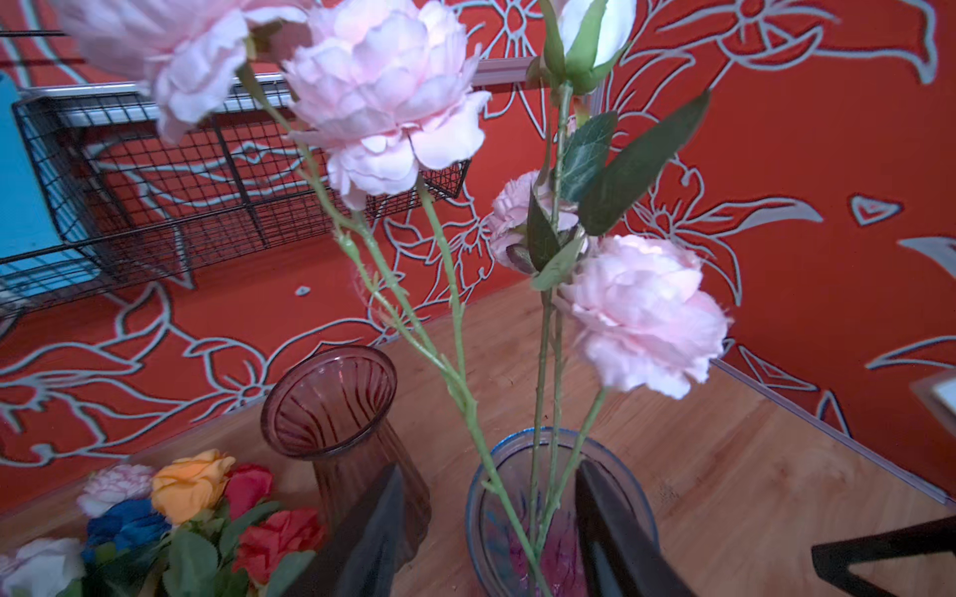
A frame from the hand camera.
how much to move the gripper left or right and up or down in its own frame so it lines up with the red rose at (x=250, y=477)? 10.1 in left, then 10.0 in down
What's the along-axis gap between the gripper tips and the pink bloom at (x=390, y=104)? 2.5 in
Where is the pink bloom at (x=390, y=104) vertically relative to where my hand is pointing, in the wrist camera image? 3.5 in up
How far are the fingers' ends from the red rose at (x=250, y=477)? 15.9 in
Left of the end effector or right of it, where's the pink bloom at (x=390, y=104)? left
